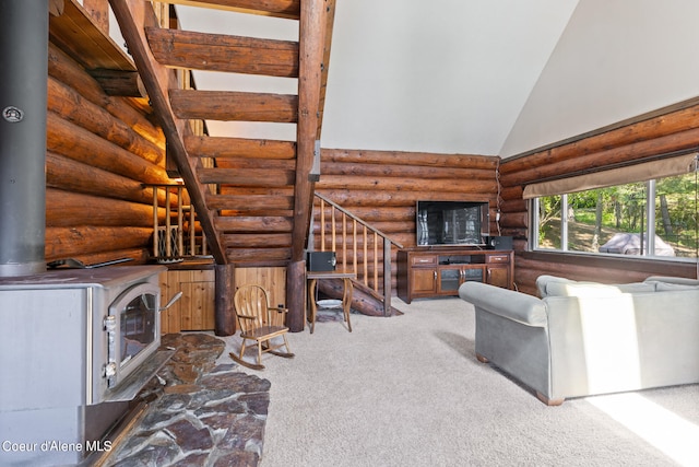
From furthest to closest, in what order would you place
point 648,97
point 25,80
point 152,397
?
point 648,97 > point 152,397 > point 25,80

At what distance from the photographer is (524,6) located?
457cm

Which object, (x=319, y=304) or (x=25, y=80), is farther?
(x=319, y=304)

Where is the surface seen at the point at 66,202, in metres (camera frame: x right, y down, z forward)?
(-2.03, -0.22, 2.48)

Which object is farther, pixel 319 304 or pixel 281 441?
pixel 319 304

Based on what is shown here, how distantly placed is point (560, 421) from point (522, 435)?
0.35 metres

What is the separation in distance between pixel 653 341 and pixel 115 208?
455cm

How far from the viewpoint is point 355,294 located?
4.67 meters

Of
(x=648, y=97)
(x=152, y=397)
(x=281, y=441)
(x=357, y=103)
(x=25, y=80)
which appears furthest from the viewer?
(x=357, y=103)

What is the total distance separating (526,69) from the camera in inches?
208

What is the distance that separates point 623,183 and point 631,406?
2933 millimetres

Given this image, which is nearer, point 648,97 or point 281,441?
point 281,441

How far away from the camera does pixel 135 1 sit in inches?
70.2

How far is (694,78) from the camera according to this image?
3.43 metres

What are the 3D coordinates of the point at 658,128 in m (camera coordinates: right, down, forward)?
(3.40, -1.15, 3.80)

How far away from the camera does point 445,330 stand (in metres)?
3.97

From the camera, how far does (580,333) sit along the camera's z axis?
2.33m

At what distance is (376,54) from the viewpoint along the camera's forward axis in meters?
4.77

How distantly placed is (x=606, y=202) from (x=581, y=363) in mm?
3307

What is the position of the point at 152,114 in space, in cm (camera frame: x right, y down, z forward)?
(-222, -134, 390)

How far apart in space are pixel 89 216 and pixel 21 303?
1.56 m

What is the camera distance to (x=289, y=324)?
13.0ft

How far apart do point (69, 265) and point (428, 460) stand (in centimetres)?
225
